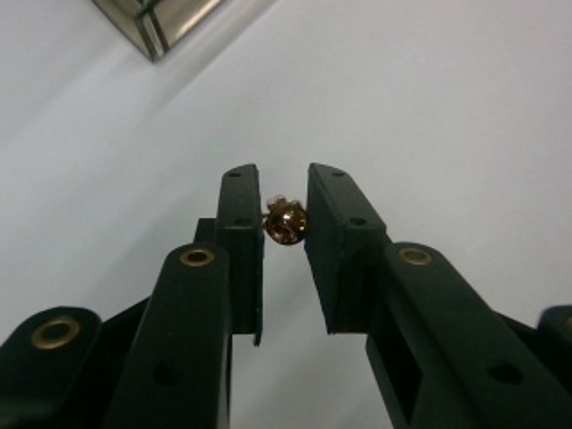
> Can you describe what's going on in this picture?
A black two-fingered gripper is positioned around a tiny, shiny copper-gold object over a plain pale surface. Part of another shiny object with dark lines shows at the top left edge.
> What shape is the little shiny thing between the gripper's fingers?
It is mostly round, like a small ball, with a little bumpy part on top.
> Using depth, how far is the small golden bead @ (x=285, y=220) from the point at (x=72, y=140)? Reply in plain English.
Roughly 10.0 cm in a straight line.
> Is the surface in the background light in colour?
Yes, it is a pale whitish grey.
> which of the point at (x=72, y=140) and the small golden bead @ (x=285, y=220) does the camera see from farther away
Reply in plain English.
That would be the point at (x=72, y=140).
